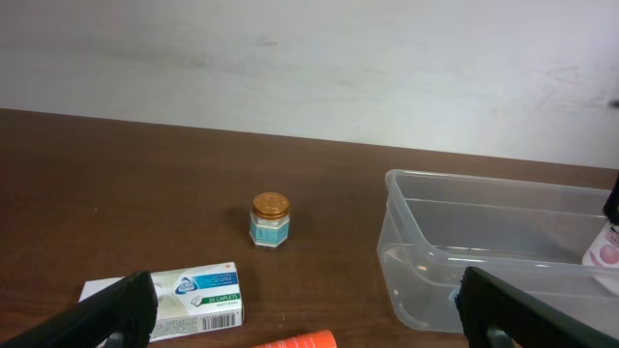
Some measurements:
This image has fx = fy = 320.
Should the camera swing right or left to bring the container @ (513, 227) toward the centre of the view?
(A) right
(B) left
(A)
If a curtain were drawn across the photo starting from the left edge, would the box @ (198, 290) be hidden before the centre is?
(A) yes
(B) no
(A)
A hand reaching in from which edge of the photo is more likely to knock the box @ (198, 290), left or right?
(A) right
(B) left
(B)
